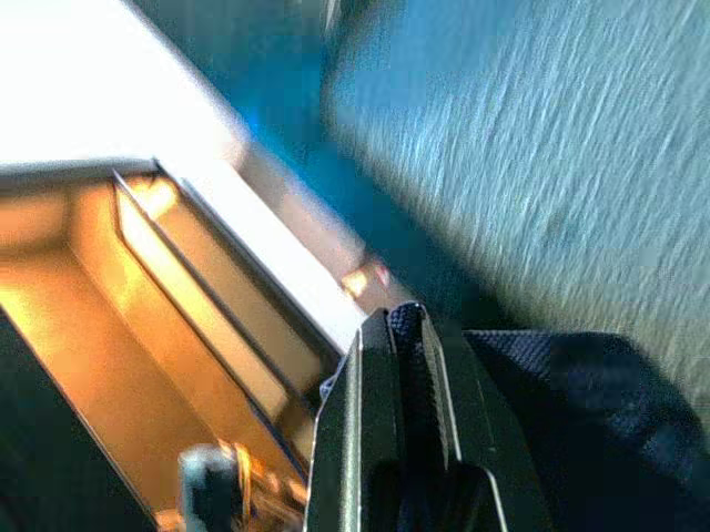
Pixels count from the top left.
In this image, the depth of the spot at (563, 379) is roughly 10.3 cm.
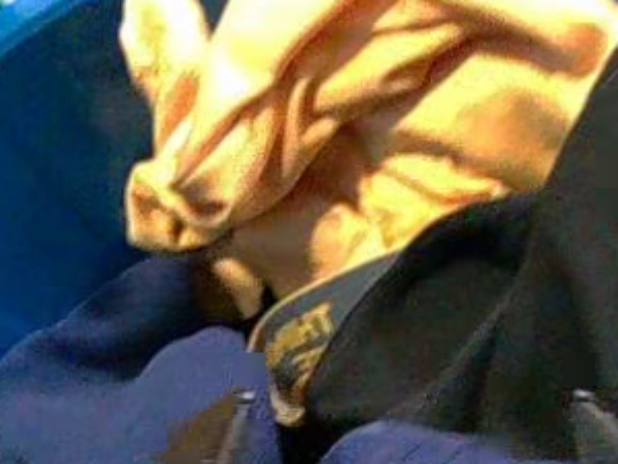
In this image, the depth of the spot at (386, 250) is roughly 20.3 cm.
